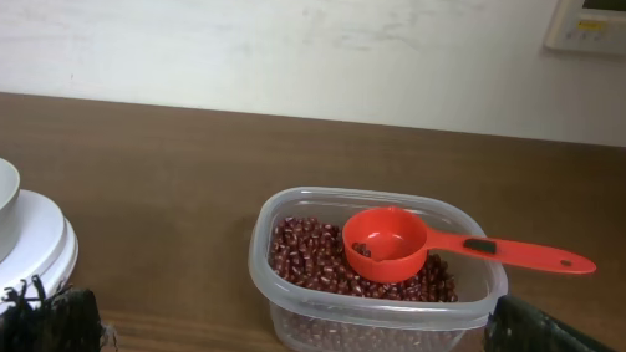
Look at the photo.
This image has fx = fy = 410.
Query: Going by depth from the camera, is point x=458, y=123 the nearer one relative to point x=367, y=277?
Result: Nope
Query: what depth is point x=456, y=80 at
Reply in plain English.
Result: The estimated depth of point x=456, y=80 from the camera is 0.597 meters.
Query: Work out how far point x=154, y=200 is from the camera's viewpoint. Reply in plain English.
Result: Looking through the camera, point x=154, y=200 is about 0.401 meters away.
